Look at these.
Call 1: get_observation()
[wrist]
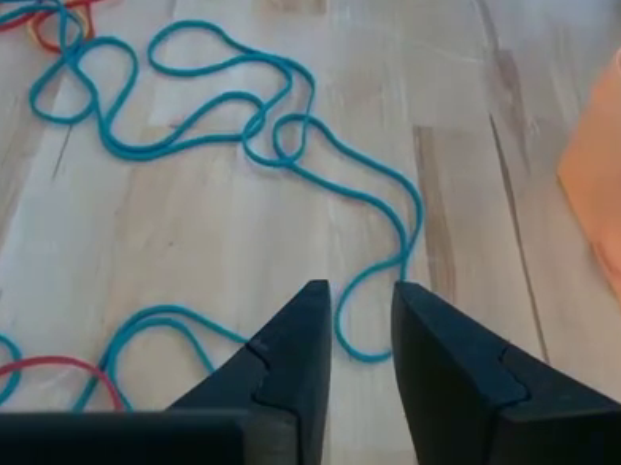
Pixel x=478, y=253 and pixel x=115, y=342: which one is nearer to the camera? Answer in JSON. {"result": "pixel x=115, y=342"}
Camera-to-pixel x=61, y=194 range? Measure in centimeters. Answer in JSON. {"result_cm": 22.5}
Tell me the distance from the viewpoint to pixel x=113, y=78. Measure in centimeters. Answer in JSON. {"result_cm": 26.0}
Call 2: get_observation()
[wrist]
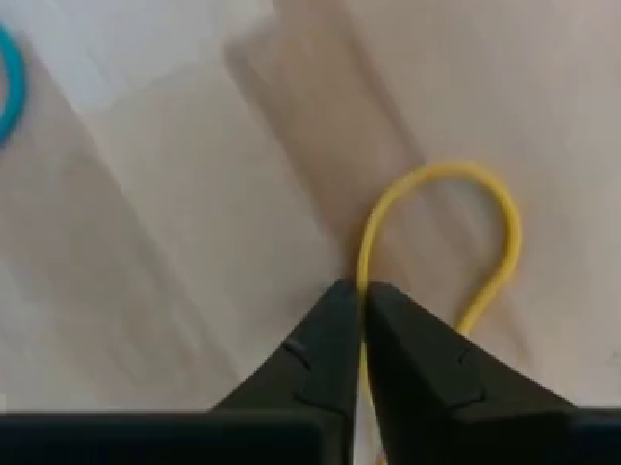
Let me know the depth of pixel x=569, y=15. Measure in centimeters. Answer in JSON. {"result_cm": 8.6}
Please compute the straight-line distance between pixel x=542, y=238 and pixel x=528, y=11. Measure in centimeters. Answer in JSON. {"result_cm": 4.0}
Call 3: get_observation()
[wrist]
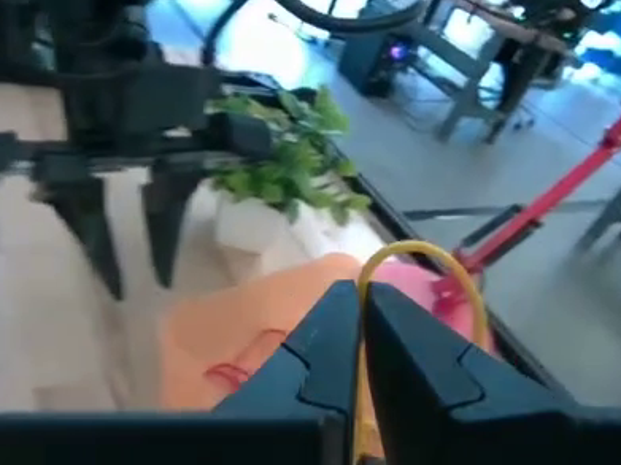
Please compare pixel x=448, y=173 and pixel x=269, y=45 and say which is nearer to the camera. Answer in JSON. {"result": "pixel x=448, y=173"}
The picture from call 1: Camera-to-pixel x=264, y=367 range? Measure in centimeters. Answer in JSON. {"result_cm": 6.9}
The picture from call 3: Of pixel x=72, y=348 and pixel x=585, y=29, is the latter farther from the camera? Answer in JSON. {"result": true}
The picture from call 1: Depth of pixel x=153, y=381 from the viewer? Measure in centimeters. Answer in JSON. {"result_cm": 19.0}
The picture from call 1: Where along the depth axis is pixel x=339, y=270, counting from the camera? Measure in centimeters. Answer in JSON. {"result_cm": 21.9}
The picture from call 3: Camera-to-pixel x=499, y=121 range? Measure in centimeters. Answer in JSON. {"result_cm": 385.3}
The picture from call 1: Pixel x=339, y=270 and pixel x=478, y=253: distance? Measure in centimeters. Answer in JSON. {"result_cm": 6.5}
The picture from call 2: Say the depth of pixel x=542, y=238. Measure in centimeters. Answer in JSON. {"result_cm": 9.4}
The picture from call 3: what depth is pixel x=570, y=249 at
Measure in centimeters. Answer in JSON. {"result_cm": 285.6}
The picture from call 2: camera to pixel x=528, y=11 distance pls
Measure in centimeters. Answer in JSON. {"result_cm": 8.6}
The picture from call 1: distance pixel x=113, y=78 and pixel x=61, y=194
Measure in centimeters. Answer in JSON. {"result_cm": 7.1}
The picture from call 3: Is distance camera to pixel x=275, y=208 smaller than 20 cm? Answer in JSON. {"result": false}
